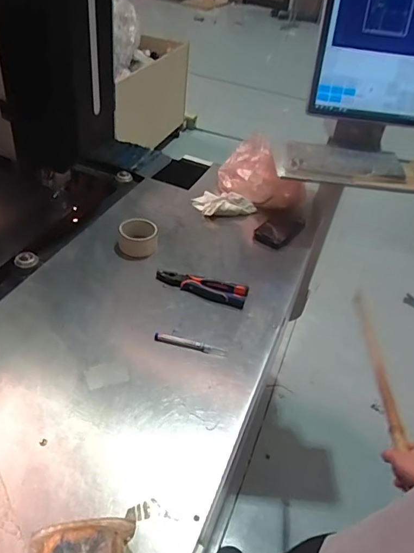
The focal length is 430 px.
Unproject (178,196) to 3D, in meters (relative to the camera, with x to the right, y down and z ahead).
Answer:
(-0.078, -0.217, 1.176)

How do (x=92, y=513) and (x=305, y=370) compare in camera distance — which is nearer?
(x=92, y=513)

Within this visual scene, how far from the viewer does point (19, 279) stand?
883 millimetres

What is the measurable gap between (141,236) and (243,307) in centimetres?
27.9

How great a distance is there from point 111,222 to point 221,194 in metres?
0.291

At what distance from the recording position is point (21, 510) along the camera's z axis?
553mm

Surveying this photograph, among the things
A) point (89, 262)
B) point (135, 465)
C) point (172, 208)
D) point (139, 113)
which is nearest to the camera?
point (135, 465)

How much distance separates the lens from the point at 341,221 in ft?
7.153

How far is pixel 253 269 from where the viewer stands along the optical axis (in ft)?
3.225

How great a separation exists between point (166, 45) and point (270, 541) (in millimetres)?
2480

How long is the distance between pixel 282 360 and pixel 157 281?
1.023 m

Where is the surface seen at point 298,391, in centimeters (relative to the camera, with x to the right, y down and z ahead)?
(36.2, 45.0, 170.2)

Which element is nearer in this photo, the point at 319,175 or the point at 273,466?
the point at 319,175

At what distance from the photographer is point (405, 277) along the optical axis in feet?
6.616

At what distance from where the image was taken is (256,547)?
4.197ft

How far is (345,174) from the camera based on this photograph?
96.5 cm

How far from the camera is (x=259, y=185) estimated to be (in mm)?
1115

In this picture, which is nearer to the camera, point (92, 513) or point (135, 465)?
point (92, 513)

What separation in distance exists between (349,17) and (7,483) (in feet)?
3.400

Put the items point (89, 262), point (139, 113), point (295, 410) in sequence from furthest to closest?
point (139, 113), point (295, 410), point (89, 262)

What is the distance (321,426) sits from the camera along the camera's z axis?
160.8 cm

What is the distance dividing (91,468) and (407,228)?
2013 mm

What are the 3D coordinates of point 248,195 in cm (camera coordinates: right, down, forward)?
(10.9, -21.0, 113.1)
